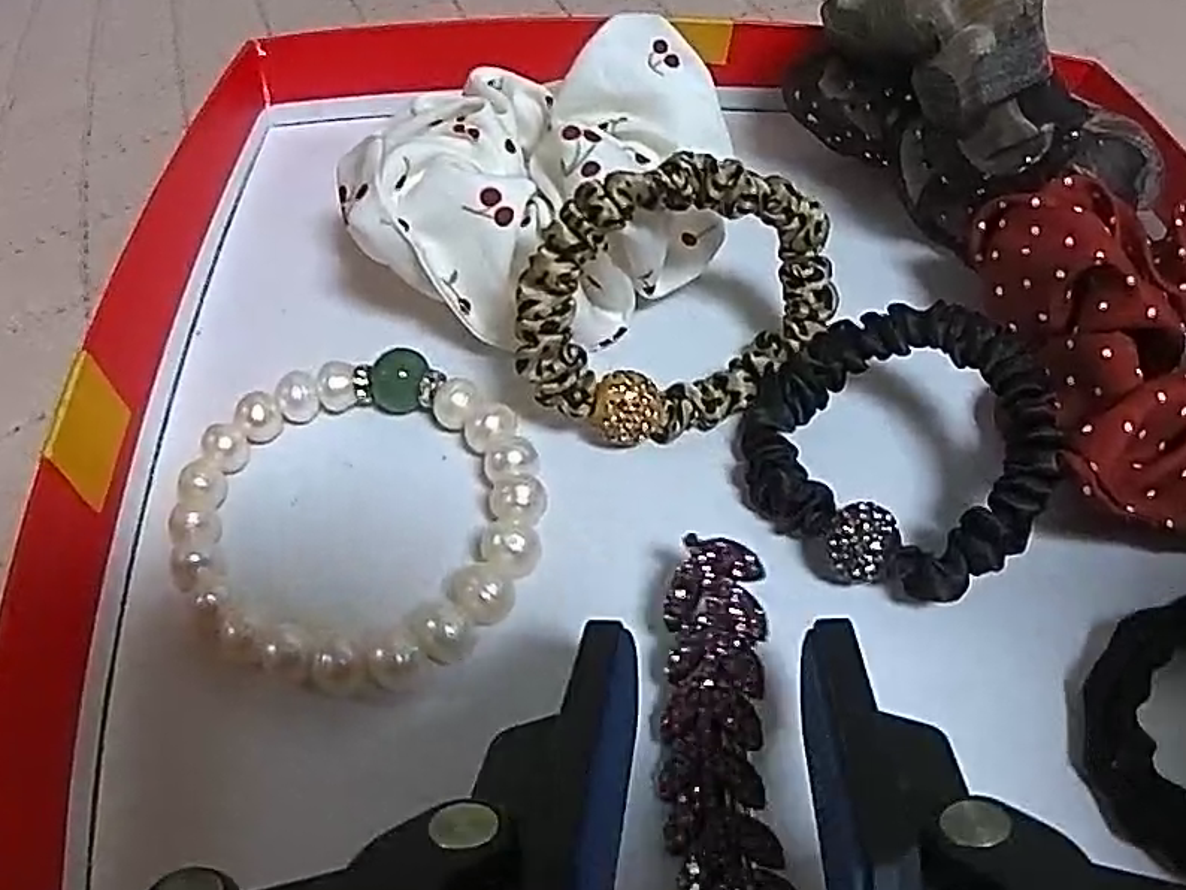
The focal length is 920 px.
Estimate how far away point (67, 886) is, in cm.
9.9
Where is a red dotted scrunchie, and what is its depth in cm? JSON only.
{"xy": [1173, 347], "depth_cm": 16.9}
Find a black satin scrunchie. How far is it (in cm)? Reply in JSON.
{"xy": [865, 542], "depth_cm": 15.1}
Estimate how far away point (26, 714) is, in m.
0.103
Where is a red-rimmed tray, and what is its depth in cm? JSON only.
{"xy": [60, 838], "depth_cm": 10.1}
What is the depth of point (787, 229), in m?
0.171
